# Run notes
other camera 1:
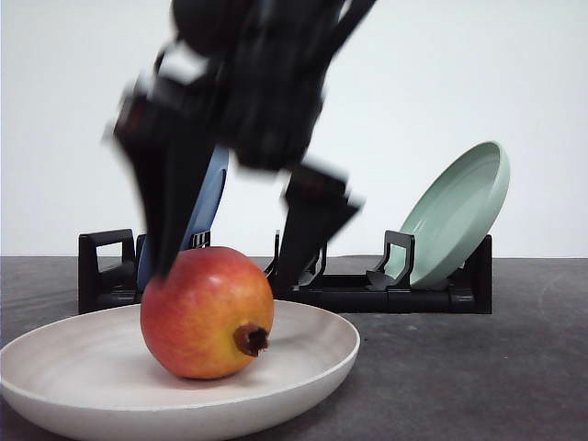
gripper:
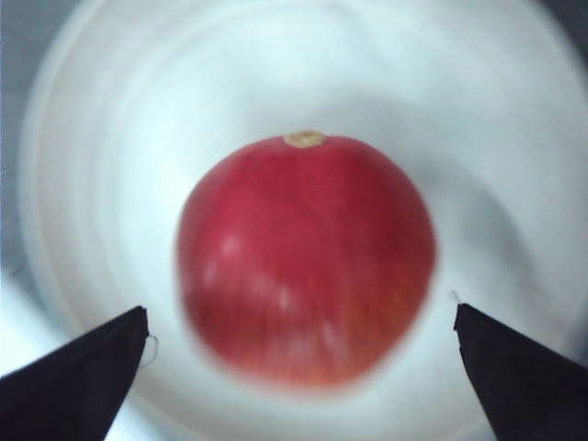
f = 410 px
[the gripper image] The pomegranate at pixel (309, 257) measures 7.0 centimeters across.
